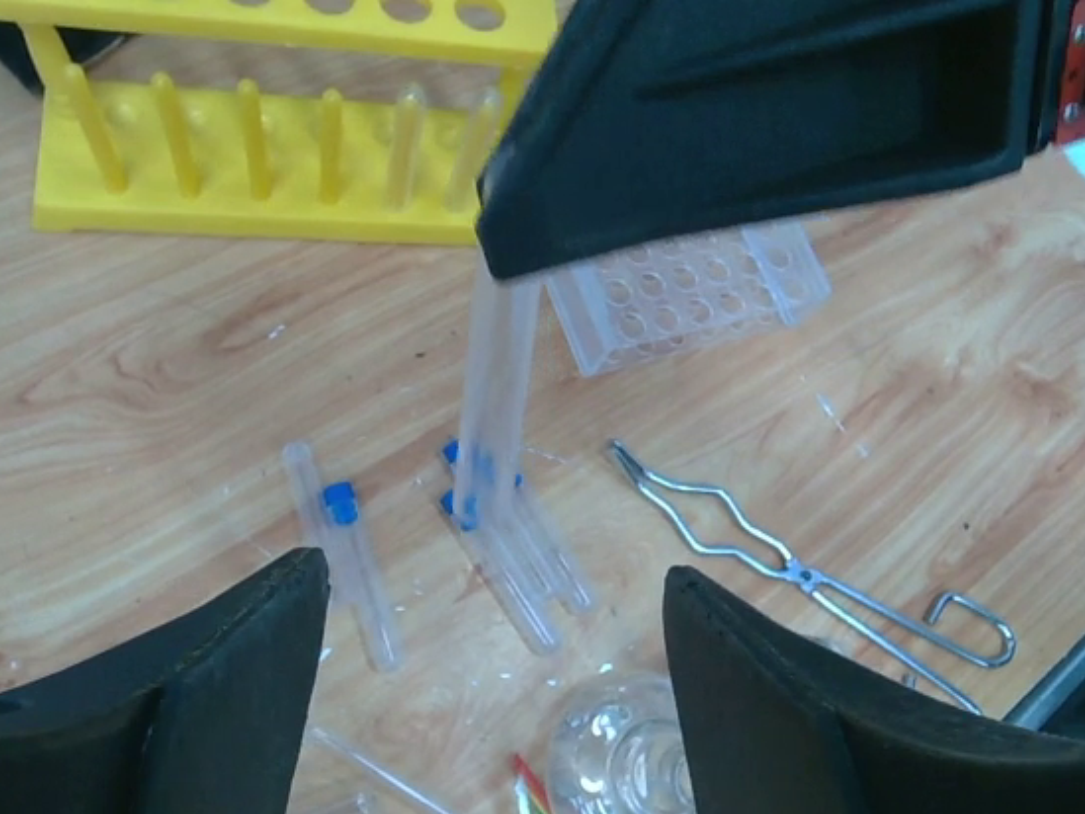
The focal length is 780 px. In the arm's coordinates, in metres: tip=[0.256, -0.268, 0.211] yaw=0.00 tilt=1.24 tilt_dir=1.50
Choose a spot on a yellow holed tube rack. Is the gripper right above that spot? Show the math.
Yellow holed tube rack: pixel (157, 157)
Going straight down, the gripper lands at: (407, 683)
Offset right in the picture ≈ -0.135 m
Offset up in the picture ≈ 0.233 m
Picture right, in the arm's axes = (cos(yaw), sin(yaw)) = (cos(0.00), sin(0.00)) = (1.000, 0.000)
Picture up, in the arm's axes = (-sin(yaw), cos(yaw)) = (0.000, 1.000)
Move = offset right × picture right + offset up × picture up = -0.135 × (1.000, 0.000) + 0.233 × (0.000, 1.000) = (-0.135, 0.233) m
New position = tip + move = (0.256, -0.268) + (-0.135, 0.233) = (0.121, -0.035) m
Length of the move = √((-0.135)² + 0.233²) = 0.269 m
Lined up (within 0.02 m)? 0.269 ≥ 0.02, so no
